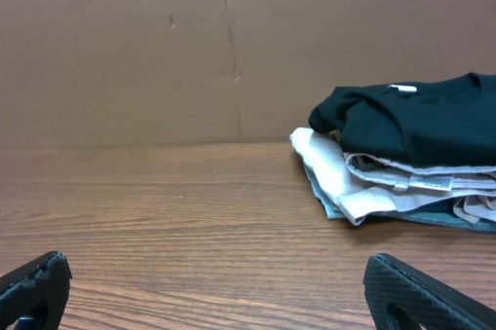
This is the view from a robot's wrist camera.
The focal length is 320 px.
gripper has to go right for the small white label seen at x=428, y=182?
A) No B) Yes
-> B)
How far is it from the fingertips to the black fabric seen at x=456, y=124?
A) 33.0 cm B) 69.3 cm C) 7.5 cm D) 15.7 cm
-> A)
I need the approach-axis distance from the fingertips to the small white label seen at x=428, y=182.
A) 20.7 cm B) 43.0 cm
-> A)
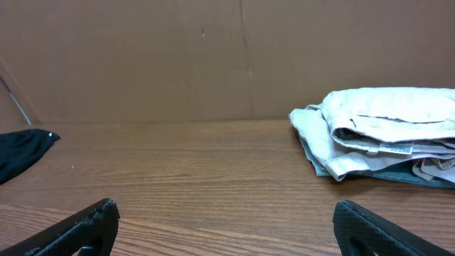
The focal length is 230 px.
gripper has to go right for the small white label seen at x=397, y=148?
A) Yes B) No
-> A)
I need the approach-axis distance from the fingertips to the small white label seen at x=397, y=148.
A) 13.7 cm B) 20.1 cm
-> B)
